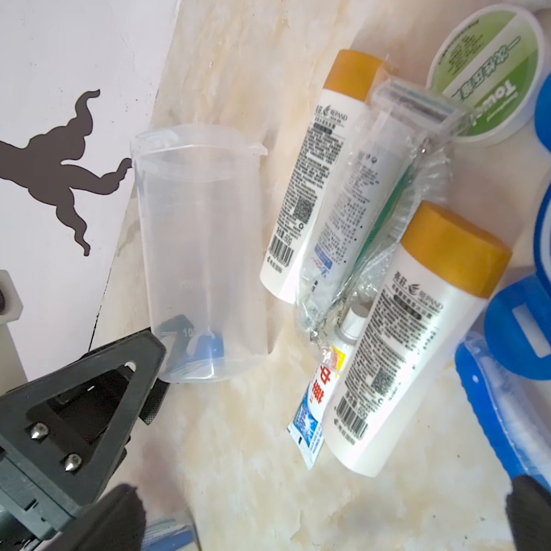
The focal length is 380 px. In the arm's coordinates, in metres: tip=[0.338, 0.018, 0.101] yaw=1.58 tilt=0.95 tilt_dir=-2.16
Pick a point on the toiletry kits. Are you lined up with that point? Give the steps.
Toiletry kits: at (405, 335)
Where the gripper would land, going straight down: (484, 429)
Offset right in the picture ≈ -0.028 m
Offset up in the picture ≈ 0.032 m
Picture right, in the arm's axes = (cos(yaw), sin(yaw)) = (cos(1.58), sin(1.58)) = (-0.009, 1.000)
Picture up, in the arm's axes = (-sin(yaw), cos(yaw)) = (-1.000, -0.009)
Move = offset right × picture right + offset up × picture up = -0.028 × (-0.009, 1.000) + 0.032 × (-1.000, -0.009) = (-0.032, -0.028) m
New position = tip + move = (0.338, 0.018) + (-0.032, -0.028) = (0.306, -0.010) m
Length of the move = √((-0.032)² + (-0.028)²) = 0.043 m
Lined up (within 0.02 m)? 0.043 ≥ 0.02, so no
